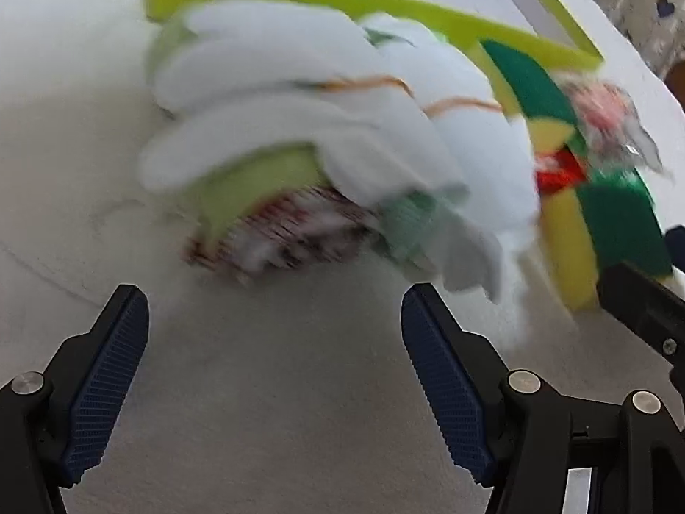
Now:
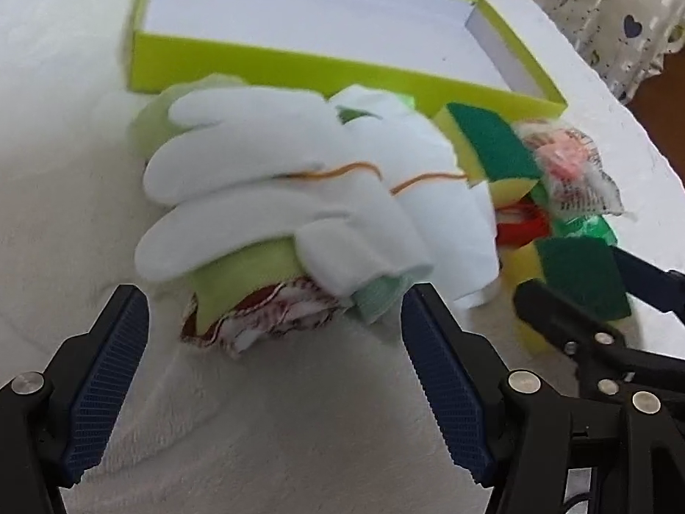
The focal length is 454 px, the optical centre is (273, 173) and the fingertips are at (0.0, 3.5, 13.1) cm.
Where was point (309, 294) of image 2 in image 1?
[330, 204]
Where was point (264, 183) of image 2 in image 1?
[284, 91]
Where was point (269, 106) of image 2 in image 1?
[292, 19]
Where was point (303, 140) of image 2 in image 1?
[327, 49]
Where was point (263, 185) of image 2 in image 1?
[283, 93]
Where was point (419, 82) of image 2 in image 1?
[451, 19]
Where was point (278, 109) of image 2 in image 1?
[301, 22]
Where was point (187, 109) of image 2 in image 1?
[204, 21]
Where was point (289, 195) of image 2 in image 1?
[311, 103]
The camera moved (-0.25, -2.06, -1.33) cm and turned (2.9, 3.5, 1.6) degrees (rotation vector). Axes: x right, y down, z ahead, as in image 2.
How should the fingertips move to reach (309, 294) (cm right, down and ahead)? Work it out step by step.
Match in image 1: (330, 204)
Lens distortion: small
With the camera's turn undone = (330, 204) rotated by (-2.9, -3.5, -1.6) degrees = (303, 226)
Shift in y = 226 - 294 = -68 px
Pixels from centre = 226 - 173 = 53 px
Depth = (focal length · move down - pixels from centre · move ahead) / shift = (454 · (-2.06) - 53 · (-1.33)) / (-68) = (-935.24 - (-70.49)) / (-68) = -864.75 / (-68) = 12.7 cm
Right of the camera = (x - centre x) · depth / focal length = (309 - 273) · 12.7 / 454 = 1.0 cm
Down from the camera = (y - centre y) · depth / focal length = (294 - 173) · 12.7 / 454 = 3.4 cm
From the fingertips = (right, down, depth) - fingertips = (1.0, 3.4, 12.7) - (0.0, 3.5, 13.1) = (1.0, -0.1, -0.4) cm
Between the fingers? yes
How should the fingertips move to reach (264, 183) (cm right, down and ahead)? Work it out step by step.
Match in image 1: (284, 91)
Lens distortion: small
With the camera's turn undone = (284, 91) rotated by (-2.9, -3.5, -1.6) degrees = (254, 115)
Shift in y = 115 - 183 = -68 px
Pixels from centre = 115 - 173 = -58 px
Depth = (focal length · move down - pixels from centre · move ahead) / shift = (454 · (-2.06) - (-58) · (-1.33)) / (-68) = (-935.24 - 77.14) / (-68) = -1012.38 / (-68) = 14.9 cm
Right of the camera = (x - centre x) · depth / focal length = (264 - 273) · 14.9 / 454 = -0.3 cm
Down from the camera = (y - centre y) · depth / focal length = (183 - 173) · 14.9 / 454 = 0.3 cm
From the fingertips = (right, down, depth) - fingertips = (-0.3, 0.3, 14.9) - (0.0, 3.5, 13.1) = (-0.3, -3.2, 1.8) cm
Between the fingers? no
